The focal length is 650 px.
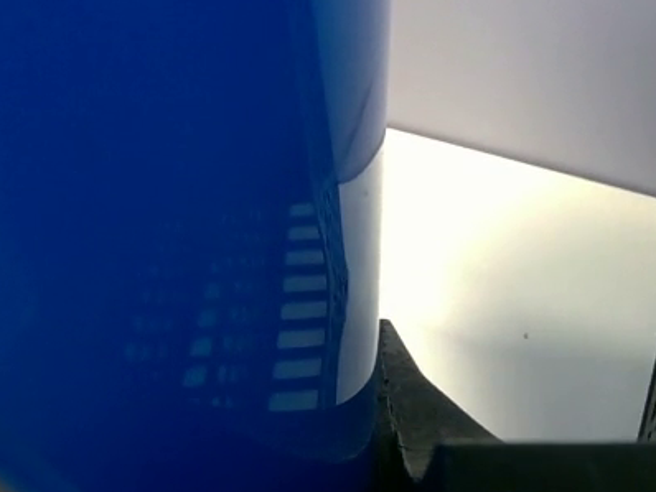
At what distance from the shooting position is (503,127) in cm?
49.5

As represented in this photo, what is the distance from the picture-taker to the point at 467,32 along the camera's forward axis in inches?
17.59

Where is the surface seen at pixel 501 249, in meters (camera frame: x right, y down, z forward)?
(0.123, 0.002, 0.450)

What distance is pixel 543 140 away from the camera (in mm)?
483

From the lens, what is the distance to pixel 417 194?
19.34 inches

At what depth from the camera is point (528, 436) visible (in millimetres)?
368

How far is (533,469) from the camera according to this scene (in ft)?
0.11

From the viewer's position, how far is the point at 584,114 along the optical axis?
448 mm

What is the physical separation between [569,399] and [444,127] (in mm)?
244

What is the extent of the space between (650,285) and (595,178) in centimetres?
10.4

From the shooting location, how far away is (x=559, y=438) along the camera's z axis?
0.36 meters

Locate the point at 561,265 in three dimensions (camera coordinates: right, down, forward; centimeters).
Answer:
(16.0, 1.4, 43.4)

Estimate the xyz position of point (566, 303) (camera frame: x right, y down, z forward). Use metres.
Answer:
(0.157, 0.038, 0.416)

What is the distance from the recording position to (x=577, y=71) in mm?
426
